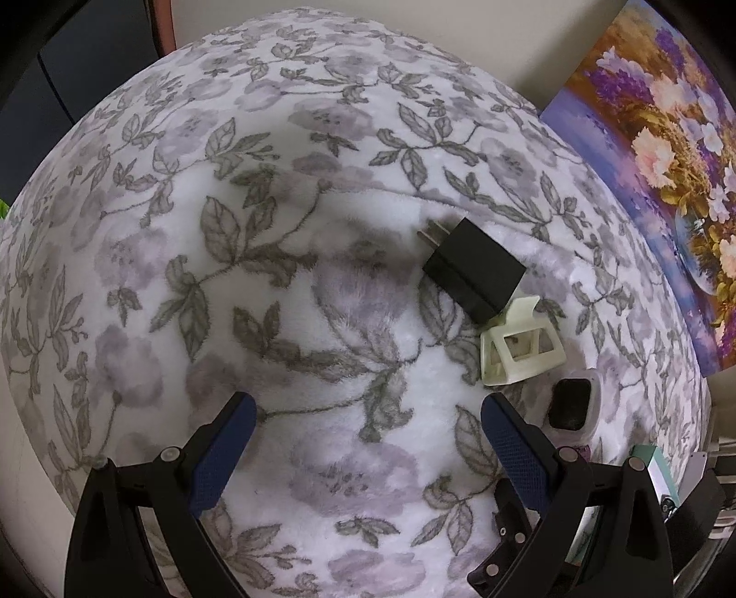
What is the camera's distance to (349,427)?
145mm

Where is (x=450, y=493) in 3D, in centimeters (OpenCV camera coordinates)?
(5.1, 11.0, 14.4)

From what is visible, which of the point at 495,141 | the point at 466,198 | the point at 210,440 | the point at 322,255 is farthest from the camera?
the point at 495,141

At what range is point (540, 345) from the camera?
15.3 centimetres

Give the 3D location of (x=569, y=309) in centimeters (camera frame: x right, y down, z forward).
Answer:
(16.6, -0.5, 18.8)

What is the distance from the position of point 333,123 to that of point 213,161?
0.102 metres

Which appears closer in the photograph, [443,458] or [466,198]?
[443,458]

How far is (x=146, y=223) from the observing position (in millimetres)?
150

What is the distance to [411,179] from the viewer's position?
0.190m

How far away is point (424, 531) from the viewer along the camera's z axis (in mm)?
136

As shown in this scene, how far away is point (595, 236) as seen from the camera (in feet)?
0.714

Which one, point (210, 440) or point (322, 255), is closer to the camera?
point (210, 440)

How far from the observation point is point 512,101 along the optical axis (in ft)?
0.834

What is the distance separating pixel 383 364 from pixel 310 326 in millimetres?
45

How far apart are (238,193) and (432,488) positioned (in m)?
0.226

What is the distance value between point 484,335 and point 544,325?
44 mm

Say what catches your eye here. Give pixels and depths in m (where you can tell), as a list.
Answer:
- white smartwatch band (573, 405)
- black plug adapter (474, 272): 0.149 m

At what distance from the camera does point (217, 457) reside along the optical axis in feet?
0.242
